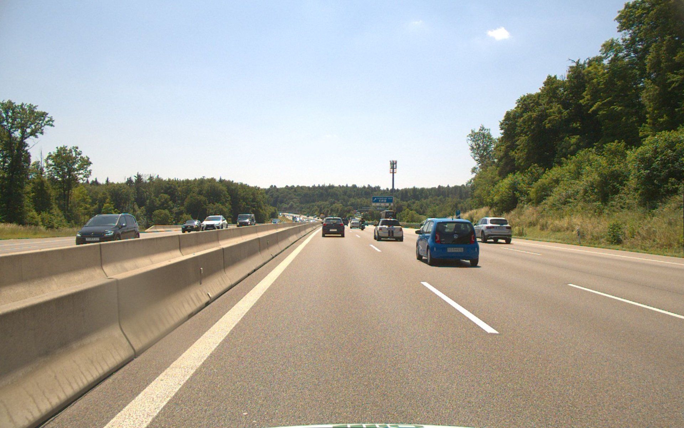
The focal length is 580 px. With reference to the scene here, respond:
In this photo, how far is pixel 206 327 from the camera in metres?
7.75

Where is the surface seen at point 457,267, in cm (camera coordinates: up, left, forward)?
(-164, -331, 1735)

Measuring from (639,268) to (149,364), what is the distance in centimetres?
1706

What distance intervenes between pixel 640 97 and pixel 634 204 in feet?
79.6

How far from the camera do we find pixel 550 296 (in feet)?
36.9

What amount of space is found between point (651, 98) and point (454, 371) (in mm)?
55225

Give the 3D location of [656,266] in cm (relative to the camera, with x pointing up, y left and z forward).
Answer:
(-180, -1041, 1940)

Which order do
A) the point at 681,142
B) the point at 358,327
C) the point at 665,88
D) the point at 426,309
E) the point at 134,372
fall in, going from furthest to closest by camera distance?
the point at 665,88 > the point at 681,142 > the point at 426,309 > the point at 358,327 > the point at 134,372

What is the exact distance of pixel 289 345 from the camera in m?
6.73

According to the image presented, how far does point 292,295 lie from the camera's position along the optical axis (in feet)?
36.1

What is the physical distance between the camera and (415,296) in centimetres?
1097

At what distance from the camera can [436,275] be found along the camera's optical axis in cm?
1465

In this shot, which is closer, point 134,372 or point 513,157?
point 134,372

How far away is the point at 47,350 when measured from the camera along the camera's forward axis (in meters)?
4.48

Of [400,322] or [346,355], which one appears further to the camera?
[400,322]

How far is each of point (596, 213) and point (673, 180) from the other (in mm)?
8782

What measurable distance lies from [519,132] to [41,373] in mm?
74858

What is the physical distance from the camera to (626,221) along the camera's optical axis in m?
38.5

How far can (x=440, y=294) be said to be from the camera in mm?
11321

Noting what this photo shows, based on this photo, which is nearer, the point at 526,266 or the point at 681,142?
the point at 526,266

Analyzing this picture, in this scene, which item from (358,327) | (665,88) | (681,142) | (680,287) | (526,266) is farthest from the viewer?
(665,88)

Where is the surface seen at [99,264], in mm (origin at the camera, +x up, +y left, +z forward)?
(-1031, 4982, 11530)

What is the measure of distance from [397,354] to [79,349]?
3.18m
